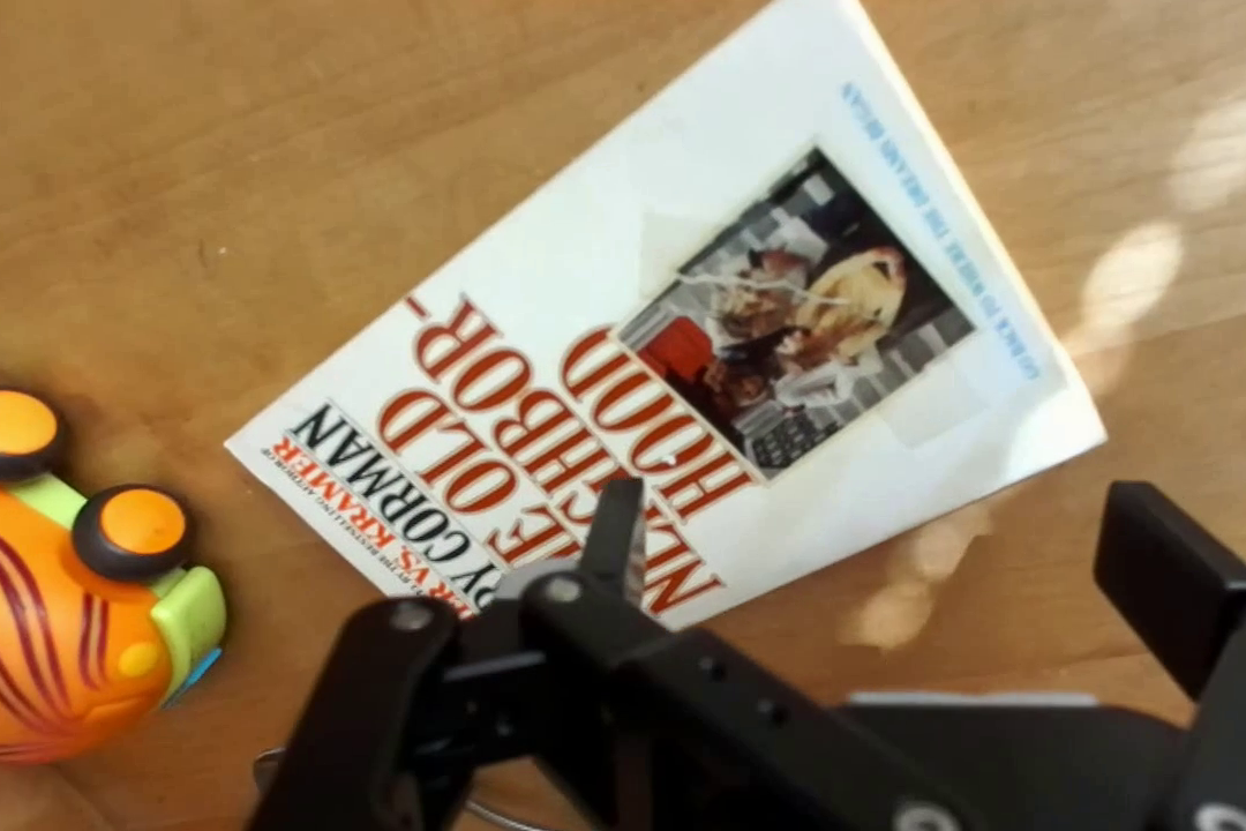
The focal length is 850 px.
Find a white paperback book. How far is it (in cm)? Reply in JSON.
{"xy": [741, 327], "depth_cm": 17.3}
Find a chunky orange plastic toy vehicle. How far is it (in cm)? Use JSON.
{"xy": [95, 621], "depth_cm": 23.1}
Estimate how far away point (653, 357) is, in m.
0.179
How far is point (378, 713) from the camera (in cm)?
9.0
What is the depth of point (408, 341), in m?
0.187
